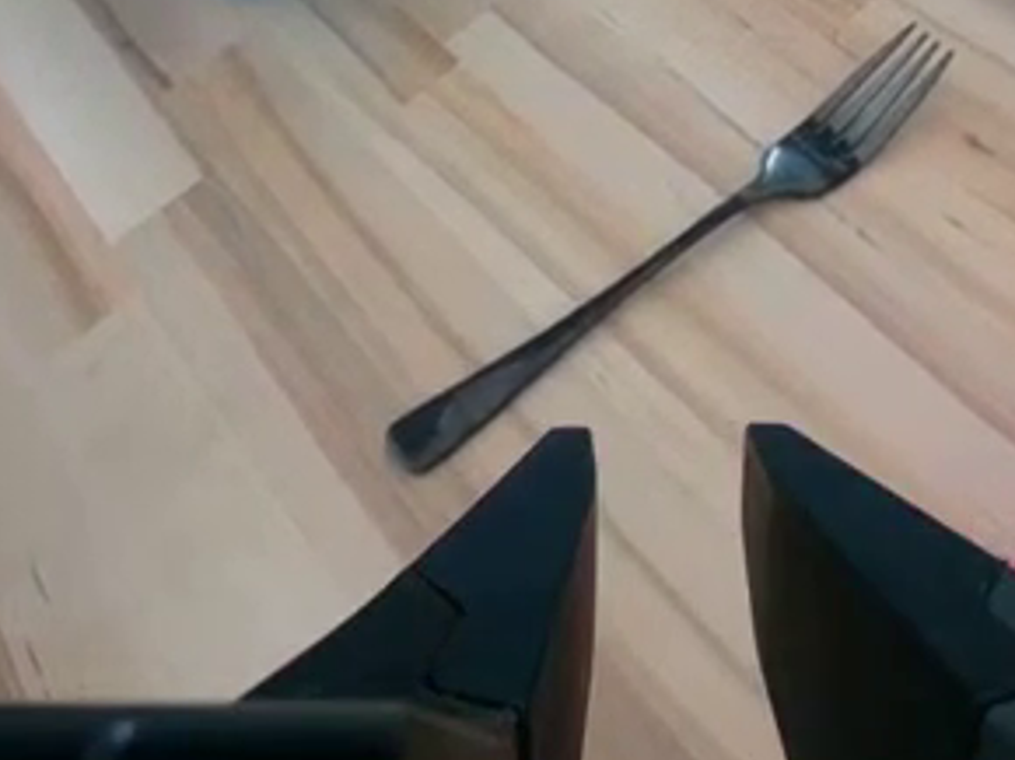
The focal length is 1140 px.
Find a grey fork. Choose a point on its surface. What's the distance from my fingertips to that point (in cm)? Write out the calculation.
Where the fingertips would meet: pixel (683, 469), depth ≈ 10.9 cm
Grey fork: pixel (670, 246), depth ≈ 34.8 cm
Forward = object depth − fingertip depth = 34.8 − 10.9 = 23.9 cm
Right of the fingertips ≈ 1.9 cm
Down from the fingertips ≈ -2.8 cm
Distance = √(forward² + right² + down²) = √(23.9² + 1.9² + (-2.8)²) = 24.1 cm
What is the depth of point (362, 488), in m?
0.332
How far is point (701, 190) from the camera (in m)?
0.361
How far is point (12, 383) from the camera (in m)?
0.381
